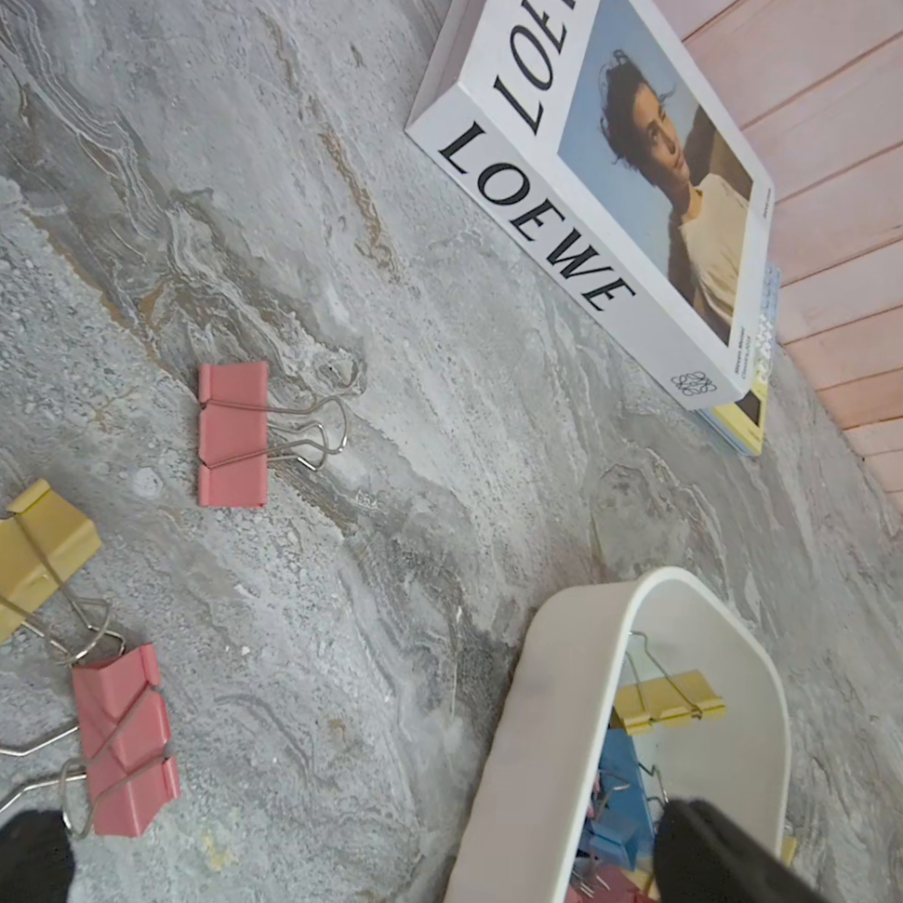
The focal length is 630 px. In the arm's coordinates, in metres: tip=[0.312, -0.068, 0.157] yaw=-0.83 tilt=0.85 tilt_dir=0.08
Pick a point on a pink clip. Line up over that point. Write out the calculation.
Pink clip: pixel (126, 732)
Going straight down, the gripper lands at: (134, 701)
Offset right in the picture ≈ -0.002 m
Offset up in the picture ≈ -0.009 m
Picture right, in the arm's axes = (cos(yaw), sin(yaw)) = (cos(-0.83), sin(-0.83)) = (0.675, -0.738)
Picture up, in the arm's axes = (-sin(yaw), cos(yaw)) = (0.738, 0.675)
Move = offset right × picture right + offset up × picture up = -0.002 × (0.675, -0.738) + (-0.009) × (0.738, 0.675) = (-0.008, -0.005) m
Goal = tip + move = (0.312, -0.068) + (-0.008, -0.005) = (0.304, -0.073) m
Length of the move = √((-0.008)² + (-0.005)²) = 0.009 m
Lined up already (within 0.02 m)? 0.009 < 0.02, so yes
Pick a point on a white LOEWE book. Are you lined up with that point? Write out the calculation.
White LOEWE book: pixel (573, 120)
Going straight down, the gripper lands at: (134, 701)
Offset right in the picture ≈ 0.198 m
Offset up in the picture ≈ 0.257 m
Picture right, in the arm's axes = (cos(yaw), sin(yaw)) = (cos(-0.83), sin(-0.83)) = (0.675, -0.738)
Picture up, in the arm's axes = (-sin(yaw), cos(yaw)) = (0.738, 0.675)
Move = offset right × picture right + offset up × picture up = 0.198 × (0.675, -0.738) + 0.257 × (0.738, 0.675) = (0.323, 0.027) m
Goal = tip + move = (0.312, -0.068) + (0.323, 0.027) = (0.635, -0.041) m
Length of the move = √(0.323² + 0.027²) = 0.324 m
Lined up (within 0.02 m)? 0.324 ≥ 0.02, so no
